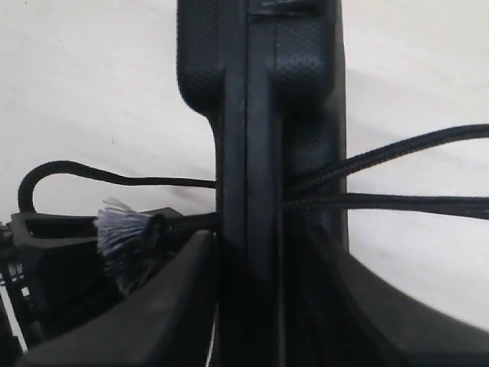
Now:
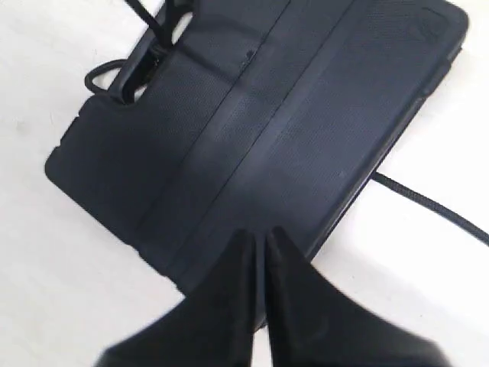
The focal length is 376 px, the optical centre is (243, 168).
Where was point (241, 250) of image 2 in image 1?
on the gripper
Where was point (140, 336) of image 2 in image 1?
on the gripper
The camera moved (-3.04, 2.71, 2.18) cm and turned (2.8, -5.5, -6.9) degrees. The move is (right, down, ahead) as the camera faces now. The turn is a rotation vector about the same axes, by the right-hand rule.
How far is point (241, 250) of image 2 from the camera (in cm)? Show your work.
Match in image 1: it moves with the camera, so can't triangulate
Depth by eye ~ 9.9 cm
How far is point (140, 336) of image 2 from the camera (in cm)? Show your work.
Match in image 1: it moves with the camera, so can't triangulate
Depth by eye ~ 6.1 cm
